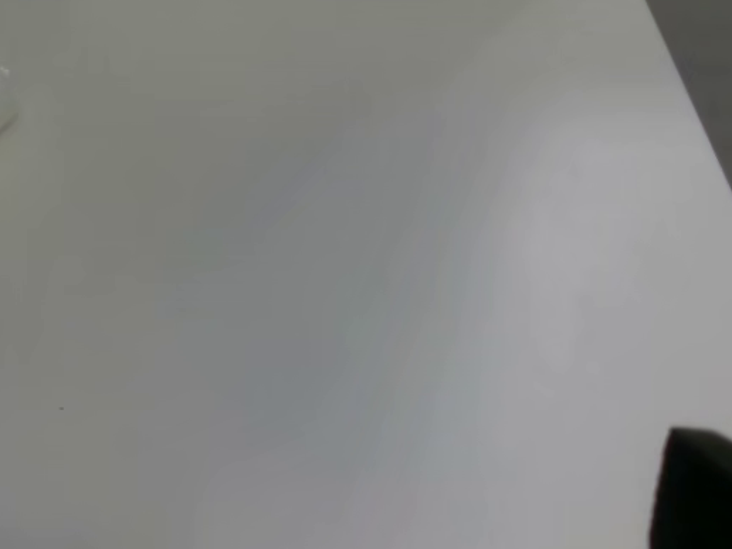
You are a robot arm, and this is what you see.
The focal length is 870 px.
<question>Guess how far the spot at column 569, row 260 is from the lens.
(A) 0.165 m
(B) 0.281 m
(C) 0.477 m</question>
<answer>C</answer>
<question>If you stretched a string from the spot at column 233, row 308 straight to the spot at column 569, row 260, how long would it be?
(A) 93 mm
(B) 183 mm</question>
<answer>B</answer>
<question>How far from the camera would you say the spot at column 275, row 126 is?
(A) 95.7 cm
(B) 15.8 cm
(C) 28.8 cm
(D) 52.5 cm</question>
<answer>D</answer>
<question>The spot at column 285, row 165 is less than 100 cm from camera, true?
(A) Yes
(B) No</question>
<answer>A</answer>
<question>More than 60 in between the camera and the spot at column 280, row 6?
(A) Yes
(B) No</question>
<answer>B</answer>
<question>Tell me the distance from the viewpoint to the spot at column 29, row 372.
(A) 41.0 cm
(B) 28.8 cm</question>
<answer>A</answer>
